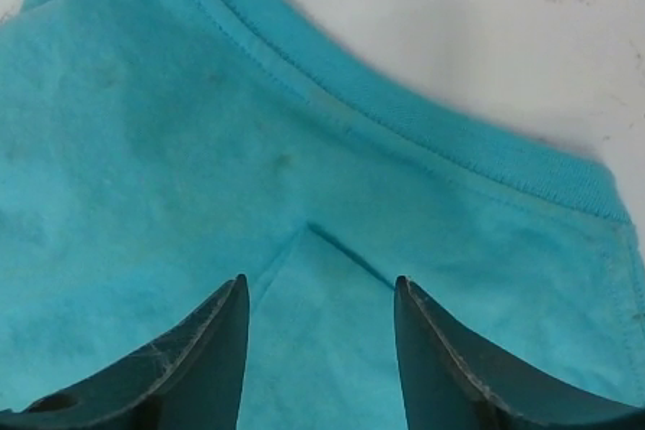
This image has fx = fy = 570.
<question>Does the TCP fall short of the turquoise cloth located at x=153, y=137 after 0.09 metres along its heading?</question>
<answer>No</answer>
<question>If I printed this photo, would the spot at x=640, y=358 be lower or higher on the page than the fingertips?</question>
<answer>Lower</answer>
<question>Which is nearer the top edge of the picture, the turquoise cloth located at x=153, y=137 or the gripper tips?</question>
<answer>The turquoise cloth located at x=153, y=137</answer>
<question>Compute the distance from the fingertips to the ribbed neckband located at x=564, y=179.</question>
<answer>~0.085 metres</answer>
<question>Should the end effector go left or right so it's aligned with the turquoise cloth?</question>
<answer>Left</answer>
